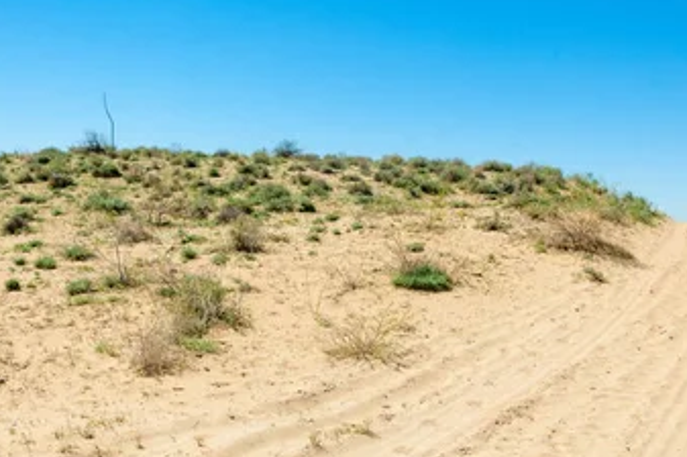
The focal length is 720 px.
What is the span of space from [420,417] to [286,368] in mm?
2183

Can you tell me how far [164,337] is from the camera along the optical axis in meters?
9.39

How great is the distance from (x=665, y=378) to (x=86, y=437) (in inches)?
280

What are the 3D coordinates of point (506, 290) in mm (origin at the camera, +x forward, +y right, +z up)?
(13734, 3131, -1200)

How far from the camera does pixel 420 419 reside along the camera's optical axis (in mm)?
7839

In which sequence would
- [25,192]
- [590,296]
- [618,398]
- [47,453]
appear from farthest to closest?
[25,192] > [590,296] > [618,398] > [47,453]

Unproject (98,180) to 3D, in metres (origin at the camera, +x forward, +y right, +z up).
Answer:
(27.24, -9.12, 1.76)

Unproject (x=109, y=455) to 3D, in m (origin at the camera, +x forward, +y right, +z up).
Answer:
(6.65, -2.18, -2.12)

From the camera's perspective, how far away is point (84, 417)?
7502 mm

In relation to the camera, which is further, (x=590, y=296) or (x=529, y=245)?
(x=529, y=245)

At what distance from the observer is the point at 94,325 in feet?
35.0

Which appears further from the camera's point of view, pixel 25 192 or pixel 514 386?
pixel 25 192

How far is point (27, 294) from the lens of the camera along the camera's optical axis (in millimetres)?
12315

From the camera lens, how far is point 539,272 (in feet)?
50.2

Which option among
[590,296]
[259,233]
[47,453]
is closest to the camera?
[47,453]

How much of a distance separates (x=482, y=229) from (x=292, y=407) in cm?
1196

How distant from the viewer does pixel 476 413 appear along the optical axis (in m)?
8.03

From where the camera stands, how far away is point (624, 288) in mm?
14506

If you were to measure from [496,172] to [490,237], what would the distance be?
15.3 meters

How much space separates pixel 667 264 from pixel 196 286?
38.3 feet

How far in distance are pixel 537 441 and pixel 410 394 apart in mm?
1752

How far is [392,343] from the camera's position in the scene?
1032 cm
